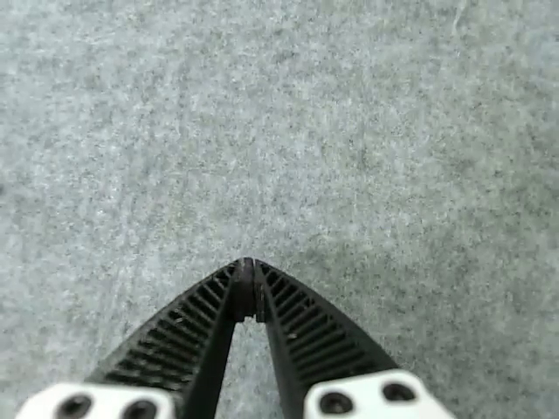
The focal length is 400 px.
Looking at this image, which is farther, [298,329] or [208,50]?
[208,50]

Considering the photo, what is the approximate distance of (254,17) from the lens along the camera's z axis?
0.183m

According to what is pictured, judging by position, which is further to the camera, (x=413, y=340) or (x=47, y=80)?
(x=47, y=80)

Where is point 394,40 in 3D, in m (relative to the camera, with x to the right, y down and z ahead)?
(0.053, -0.069, 0.169)

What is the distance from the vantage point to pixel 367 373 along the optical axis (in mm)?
81

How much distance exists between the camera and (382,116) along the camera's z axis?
0.162 m

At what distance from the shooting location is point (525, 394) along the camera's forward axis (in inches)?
5.10

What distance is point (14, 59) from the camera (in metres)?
0.203

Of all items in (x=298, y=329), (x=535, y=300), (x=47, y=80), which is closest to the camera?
(x=298, y=329)

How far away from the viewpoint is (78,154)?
0.597 ft

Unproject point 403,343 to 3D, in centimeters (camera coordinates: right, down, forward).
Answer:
(4.7, 4.8, 14.0)

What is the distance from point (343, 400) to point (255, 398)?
81 mm

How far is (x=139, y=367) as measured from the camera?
0.277ft

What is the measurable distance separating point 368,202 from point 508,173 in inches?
2.04

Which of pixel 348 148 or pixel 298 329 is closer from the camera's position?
pixel 298 329

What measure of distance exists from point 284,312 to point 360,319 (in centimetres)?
5.1

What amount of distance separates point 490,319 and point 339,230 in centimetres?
5.9

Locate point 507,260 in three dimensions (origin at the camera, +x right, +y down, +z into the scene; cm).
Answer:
(8.4, 2.0, 14.1)

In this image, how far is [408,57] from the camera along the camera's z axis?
0.544 ft

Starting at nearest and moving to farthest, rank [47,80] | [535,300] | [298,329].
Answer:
1. [298,329]
2. [535,300]
3. [47,80]

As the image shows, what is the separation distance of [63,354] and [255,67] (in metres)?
0.144

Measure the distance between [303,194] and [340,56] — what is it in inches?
2.48

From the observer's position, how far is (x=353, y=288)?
147mm
